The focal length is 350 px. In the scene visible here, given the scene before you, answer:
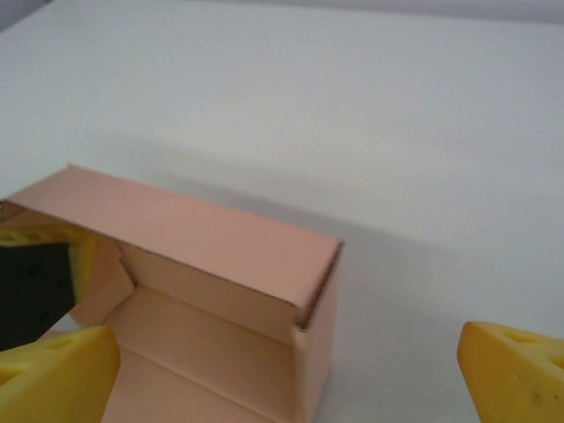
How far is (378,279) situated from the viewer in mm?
223

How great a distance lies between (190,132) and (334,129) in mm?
138

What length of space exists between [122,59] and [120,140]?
6.57 inches

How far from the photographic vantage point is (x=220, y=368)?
0.199 metres

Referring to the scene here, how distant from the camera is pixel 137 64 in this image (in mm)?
426

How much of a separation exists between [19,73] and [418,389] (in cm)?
56.1

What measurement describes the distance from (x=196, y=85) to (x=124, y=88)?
0.289 ft

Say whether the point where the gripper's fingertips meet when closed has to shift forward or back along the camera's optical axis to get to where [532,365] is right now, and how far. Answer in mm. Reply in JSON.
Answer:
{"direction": "back", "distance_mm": 26}

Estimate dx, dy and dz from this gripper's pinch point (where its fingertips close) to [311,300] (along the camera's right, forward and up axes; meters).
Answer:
(0.008, 0.022, 0.006)

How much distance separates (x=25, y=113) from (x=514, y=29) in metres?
0.557

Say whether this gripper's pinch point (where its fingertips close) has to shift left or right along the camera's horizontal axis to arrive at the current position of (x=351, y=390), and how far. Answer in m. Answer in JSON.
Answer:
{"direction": "right", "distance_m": 0.036}

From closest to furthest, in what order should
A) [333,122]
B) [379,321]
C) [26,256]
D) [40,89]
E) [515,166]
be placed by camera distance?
1. [26,256]
2. [379,321]
3. [515,166]
4. [333,122]
5. [40,89]

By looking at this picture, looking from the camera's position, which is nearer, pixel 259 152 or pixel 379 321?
pixel 379 321

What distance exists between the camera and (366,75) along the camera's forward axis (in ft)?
1.183

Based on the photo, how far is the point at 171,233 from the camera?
13.8 cm

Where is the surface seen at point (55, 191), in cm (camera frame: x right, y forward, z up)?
(-10.7, 16.0, 0.9)

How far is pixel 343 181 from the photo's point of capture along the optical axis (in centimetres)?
27.6

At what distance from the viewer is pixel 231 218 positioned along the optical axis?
14.3cm

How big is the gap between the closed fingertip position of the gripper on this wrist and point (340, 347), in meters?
0.119

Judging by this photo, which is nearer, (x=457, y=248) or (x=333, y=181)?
(x=457, y=248)

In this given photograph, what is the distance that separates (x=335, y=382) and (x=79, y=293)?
143mm

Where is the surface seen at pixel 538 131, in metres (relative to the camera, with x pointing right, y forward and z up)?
(0.213, 0.286, 0.067)

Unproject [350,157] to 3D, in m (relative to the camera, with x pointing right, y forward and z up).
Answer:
(0.056, 0.291, 0.045)

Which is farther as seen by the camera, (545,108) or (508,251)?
(545,108)

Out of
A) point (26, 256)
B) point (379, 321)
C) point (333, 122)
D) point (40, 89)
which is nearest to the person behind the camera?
point (26, 256)

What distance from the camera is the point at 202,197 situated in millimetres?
280

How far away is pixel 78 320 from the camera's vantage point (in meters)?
0.211
